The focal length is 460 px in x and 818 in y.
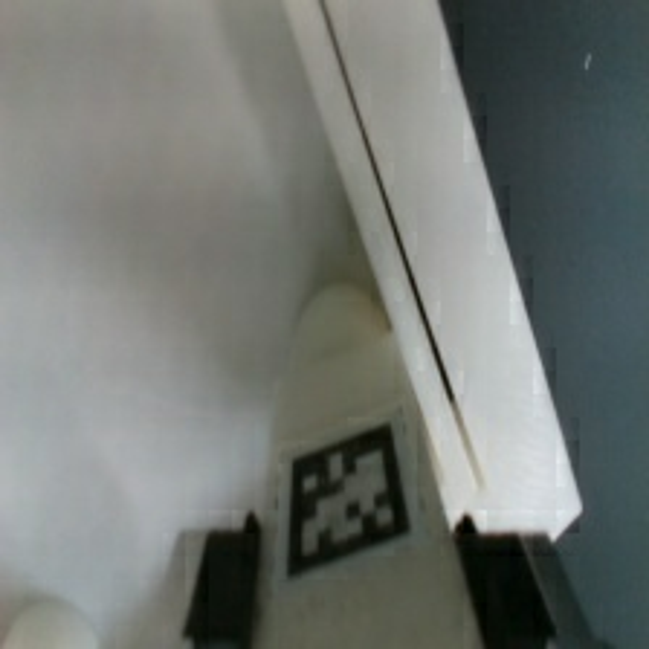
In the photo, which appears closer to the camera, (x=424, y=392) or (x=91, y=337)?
(x=424, y=392)

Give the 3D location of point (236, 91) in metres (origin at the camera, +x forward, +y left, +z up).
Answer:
(0.126, 0.026, 0.035)

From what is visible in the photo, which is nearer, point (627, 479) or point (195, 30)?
point (195, 30)

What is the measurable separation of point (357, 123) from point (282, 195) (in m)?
0.036

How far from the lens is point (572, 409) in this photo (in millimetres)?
149

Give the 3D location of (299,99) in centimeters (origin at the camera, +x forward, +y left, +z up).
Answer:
(12.7, 0.8, 3.4)

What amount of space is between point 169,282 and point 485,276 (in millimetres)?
89

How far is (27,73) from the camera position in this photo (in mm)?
124

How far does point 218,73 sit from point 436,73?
2.34 inches

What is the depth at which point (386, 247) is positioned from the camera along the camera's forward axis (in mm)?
108

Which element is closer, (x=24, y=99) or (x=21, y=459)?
(x=24, y=99)

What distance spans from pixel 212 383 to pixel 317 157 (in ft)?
0.168

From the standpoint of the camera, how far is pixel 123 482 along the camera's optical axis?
148 millimetres

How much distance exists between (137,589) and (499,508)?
0.386 feet

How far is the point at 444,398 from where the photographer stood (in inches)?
4.56

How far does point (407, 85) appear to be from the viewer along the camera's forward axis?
0.331 ft

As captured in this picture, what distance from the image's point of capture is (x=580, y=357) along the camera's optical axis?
0.477ft

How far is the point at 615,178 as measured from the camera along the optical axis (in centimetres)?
13.5

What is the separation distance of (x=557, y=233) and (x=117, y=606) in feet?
0.519

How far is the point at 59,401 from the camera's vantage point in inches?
5.61

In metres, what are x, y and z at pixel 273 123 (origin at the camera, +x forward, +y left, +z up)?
(0.128, 0.016, 0.031)
